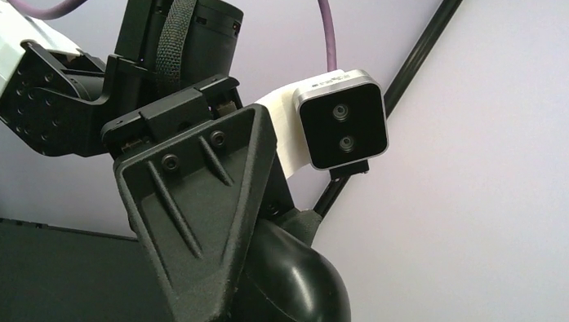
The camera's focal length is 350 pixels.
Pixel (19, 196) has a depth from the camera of 0.618 meters.
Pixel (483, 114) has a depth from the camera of 0.739 meters.
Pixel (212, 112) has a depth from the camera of 0.178 meters.
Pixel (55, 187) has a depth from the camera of 0.638 meters.
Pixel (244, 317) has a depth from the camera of 0.105 meters.
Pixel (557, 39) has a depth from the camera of 0.675 meters.
